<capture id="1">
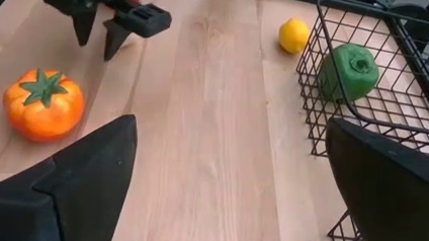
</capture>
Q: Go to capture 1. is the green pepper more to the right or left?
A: right
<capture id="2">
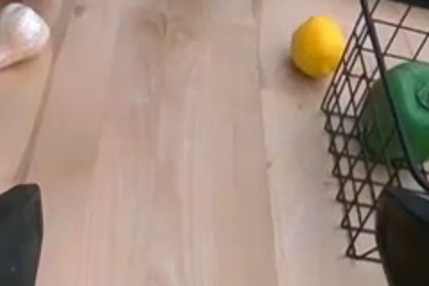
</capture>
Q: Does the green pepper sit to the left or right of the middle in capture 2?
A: right
